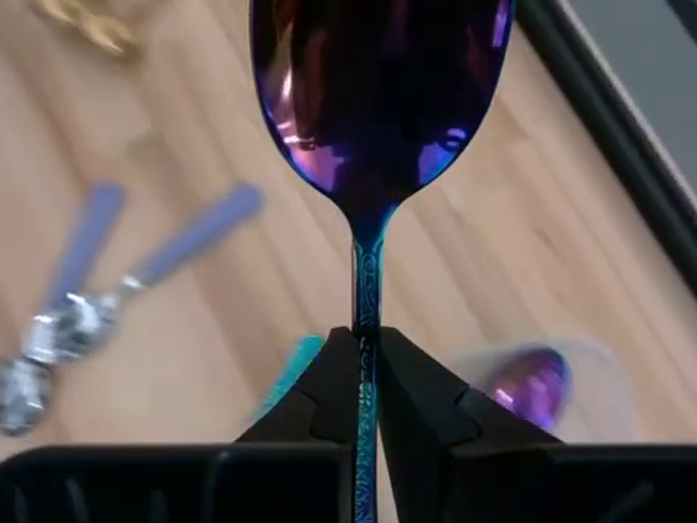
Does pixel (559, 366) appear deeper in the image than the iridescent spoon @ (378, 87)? Yes.
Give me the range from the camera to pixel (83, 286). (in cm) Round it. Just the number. 28
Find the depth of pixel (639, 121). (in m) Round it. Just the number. 0.31
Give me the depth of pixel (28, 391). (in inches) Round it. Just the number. 11
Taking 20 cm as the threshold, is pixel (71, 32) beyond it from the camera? Yes.
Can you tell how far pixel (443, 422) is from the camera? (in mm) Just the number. 65
